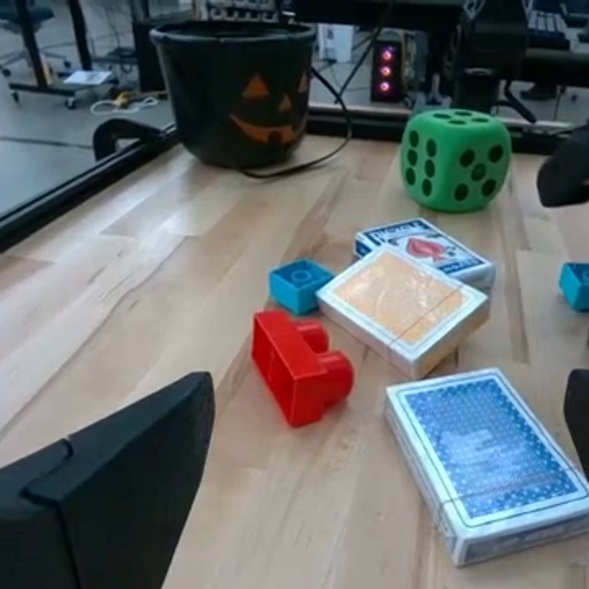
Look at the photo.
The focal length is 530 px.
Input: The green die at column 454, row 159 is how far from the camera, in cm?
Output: I'd say 48.6 cm.
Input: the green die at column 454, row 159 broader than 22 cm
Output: no
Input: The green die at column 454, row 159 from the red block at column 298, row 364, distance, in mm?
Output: It comes to 292 mm.
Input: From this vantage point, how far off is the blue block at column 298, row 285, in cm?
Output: I'd say 35.7 cm.
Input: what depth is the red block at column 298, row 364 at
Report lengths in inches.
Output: Close to 10.9 in.
